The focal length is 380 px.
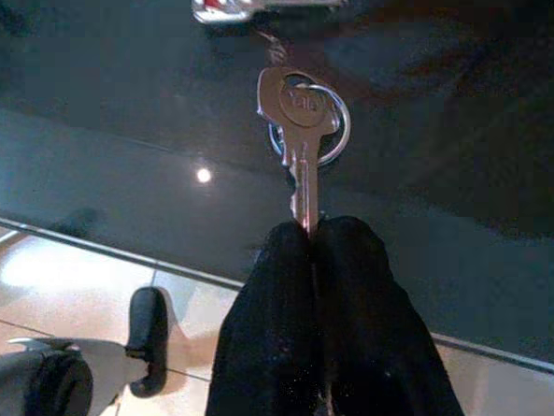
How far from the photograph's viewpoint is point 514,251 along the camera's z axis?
0.403 feet

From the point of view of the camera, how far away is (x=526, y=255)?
0.402 feet

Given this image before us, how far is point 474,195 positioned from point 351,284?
0.078 meters

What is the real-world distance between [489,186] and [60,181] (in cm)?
15.3

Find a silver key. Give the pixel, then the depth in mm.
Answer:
[301, 117], 118 mm

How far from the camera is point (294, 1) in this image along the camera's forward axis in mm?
125

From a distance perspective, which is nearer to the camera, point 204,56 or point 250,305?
point 250,305

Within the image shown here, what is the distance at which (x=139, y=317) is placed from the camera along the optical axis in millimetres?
657

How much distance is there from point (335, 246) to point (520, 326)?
0.081 m

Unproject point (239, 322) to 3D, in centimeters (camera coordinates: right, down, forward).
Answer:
(-0.7, 2.0, 6.7)

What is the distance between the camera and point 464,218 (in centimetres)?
12.5

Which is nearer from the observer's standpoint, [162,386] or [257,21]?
[257,21]

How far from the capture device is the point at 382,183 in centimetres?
12.5

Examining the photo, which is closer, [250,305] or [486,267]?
[250,305]

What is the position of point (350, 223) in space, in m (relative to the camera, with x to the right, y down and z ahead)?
(0.018, 0.004, 0.093)

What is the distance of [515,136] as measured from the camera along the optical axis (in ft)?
0.413

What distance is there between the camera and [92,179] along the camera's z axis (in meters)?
0.140

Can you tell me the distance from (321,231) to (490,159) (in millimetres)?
72
